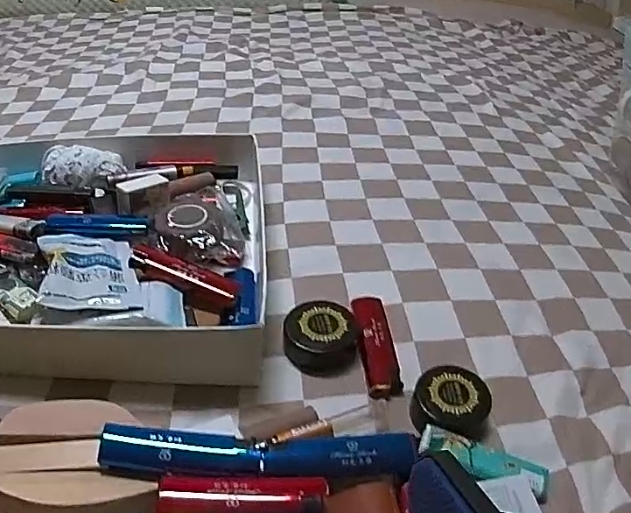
what is distance of point <450, 353> to the camera
(A) 0.355 meters
(B) 0.161 meters
Answer:
(A)
Estimate the real-world distance between point <282, 438> and point <161, 390>.
(A) 0.033 meters
(B) 0.087 meters
(C) 0.020 meters
(D) 0.053 meters
Answer:
(B)
Looking at this photo, what's the depth of point <20, 139>?
(A) 0.350 meters
(B) 0.980 meters
(C) 0.586 meters
(D) 1.638 meters
Answer:
(C)
How much distance separates the camera from point <364, 4>?
(A) 3.797 meters
(B) 2.167 meters
(C) 1.237 meters
(D) 0.706 meters
Answer:
(C)
